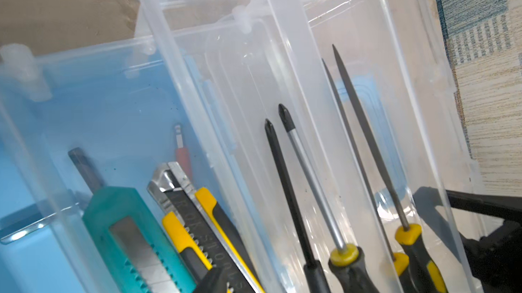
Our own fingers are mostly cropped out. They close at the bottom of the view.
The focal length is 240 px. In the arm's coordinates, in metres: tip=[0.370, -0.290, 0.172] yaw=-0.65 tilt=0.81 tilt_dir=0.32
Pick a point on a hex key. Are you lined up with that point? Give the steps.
Hex key: at (20, 229)
Where the gripper would land, going straight down: (239, 256)
Offset right in the picture: about -0.118 m
Offset up in the picture: about 0.010 m
Picture right, in the arm's axes = (cos(yaw), sin(yaw)) = (cos(-0.65), sin(-0.65)) = (0.796, -0.605)
Picture up, in the arm's axes = (-sin(yaw), cos(yaw)) = (0.605, 0.796)
Move = offset right * picture right + offset up * picture up = -0.118 * (0.796, -0.605) + 0.010 * (0.605, 0.796) = (-0.088, 0.079) m
Goal = tip + move = (0.370, -0.290) + (-0.088, 0.079) = (0.282, -0.211) m
Length of the move = sqrt((-0.088)^2 + 0.079^2) = 0.118 m
Lined up (within 0.02 m)? 0.118 >= 0.02, so no
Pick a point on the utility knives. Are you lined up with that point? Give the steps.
Utility knives: at (134, 253)
Where the gripper would land, going straight down: (239, 256)
Offset right in the picture: about -0.050 m
Offset up in the picture: about 0.006 m
Picture right, in the arm's axes = (cos(yaw), sin(yaw)) = (cos(-0.65), sin(-0.65)) = (0.796, -0.605)
Picture up, in the arm's axes = (-sin(yaw), cos(yaw)) = (0.605, 0.796)
Move = offset right * picture right + offset up * picture up = -0.050 * (0.796, -0.605) + 0.006 * (0.605, 0.796) = (-0.036, 0.035) m
Goal = tip + move = (0.370, -0.290) + (-0.036, 0.035) = (0.334, -0.255) m
Length of the move = sqrt((-0.036)^2 + 0.035^2) = 0.050 m
Lined up (within 0.02 m)? 0.050 >= 0.02, so no
